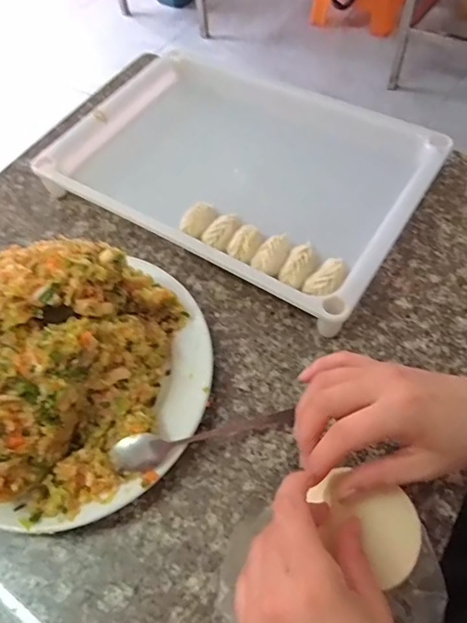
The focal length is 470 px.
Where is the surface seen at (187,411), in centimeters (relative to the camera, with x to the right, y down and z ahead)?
(-3.7, 8.0, 37.5)

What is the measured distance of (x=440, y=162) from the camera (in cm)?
49.0

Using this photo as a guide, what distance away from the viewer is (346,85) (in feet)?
5.961

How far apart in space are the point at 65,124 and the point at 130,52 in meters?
1.985

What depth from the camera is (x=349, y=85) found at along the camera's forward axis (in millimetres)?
1817

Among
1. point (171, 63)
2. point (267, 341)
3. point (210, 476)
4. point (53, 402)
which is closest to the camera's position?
point (53, 402)

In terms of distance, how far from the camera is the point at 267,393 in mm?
404

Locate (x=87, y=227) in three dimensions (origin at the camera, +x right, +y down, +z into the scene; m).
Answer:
(-0.163, -0.094, 0.522)

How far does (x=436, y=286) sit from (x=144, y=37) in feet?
7.482

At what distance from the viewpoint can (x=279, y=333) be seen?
0.434m

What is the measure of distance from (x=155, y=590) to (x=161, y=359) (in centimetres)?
17.2

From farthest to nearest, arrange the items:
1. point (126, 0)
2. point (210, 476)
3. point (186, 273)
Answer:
point (126, 0)
point (186, 273)
point (210, 476)

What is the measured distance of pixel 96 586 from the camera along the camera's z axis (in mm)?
338

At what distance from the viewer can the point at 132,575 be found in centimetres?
34.0

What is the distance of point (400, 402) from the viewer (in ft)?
0.881

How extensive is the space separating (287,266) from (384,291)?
10.3 centimetres

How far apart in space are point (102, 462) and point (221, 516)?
9.9 centimetres

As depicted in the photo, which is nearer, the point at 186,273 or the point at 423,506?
the point at 423,506

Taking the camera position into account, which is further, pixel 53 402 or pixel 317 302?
pixel 317 302

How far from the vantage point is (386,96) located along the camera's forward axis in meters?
1.789

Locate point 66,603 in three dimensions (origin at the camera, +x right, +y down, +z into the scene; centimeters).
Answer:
(-11.9, 20.8, 33.4)

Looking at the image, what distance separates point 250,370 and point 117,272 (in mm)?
143
